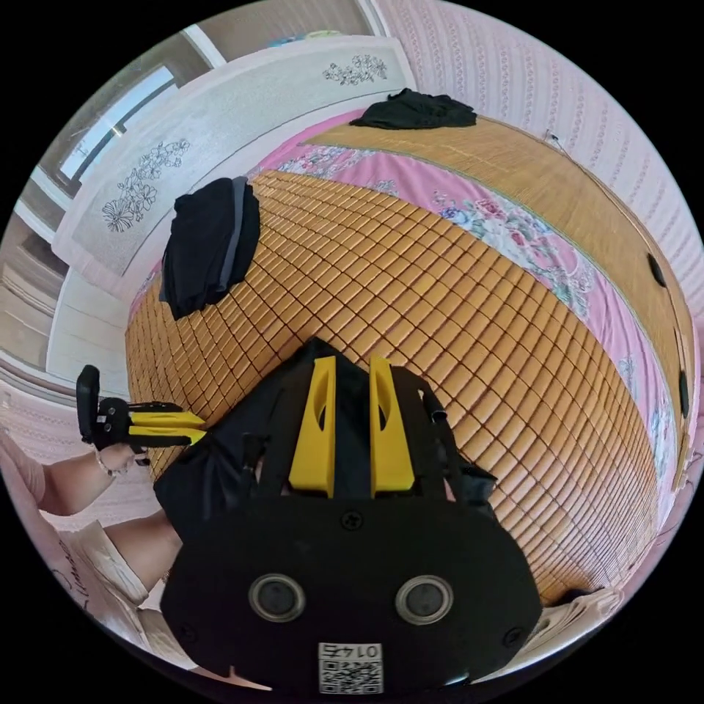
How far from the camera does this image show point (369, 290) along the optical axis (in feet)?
1.100

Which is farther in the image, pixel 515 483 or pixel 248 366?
pixel 248 366

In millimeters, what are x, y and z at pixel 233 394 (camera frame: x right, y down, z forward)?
(-218, 66, 343)

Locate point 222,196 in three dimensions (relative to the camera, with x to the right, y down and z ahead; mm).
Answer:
(-342, -431, 379)

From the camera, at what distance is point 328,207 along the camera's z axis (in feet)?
1.380

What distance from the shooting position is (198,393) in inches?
14.48

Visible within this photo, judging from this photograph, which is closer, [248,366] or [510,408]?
[510,408]

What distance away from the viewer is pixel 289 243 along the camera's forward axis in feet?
1.353

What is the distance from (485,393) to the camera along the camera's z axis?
0.251 m

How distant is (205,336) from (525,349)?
62.6 centimetres

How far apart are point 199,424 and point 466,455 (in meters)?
0.469

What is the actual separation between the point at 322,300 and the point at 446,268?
0.225 metres

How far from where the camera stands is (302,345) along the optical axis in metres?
0.326

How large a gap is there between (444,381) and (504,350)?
110 mm

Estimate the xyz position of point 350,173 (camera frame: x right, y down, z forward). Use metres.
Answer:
(0.000, -0.538, 0.455)

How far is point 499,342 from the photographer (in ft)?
0.866

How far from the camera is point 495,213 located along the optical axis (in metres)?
0.322

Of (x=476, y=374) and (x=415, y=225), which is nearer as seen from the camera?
(x=476, y=374)

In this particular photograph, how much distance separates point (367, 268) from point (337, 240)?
0.335ft

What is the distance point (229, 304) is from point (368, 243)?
0.326 meters

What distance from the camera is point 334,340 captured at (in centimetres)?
32.2
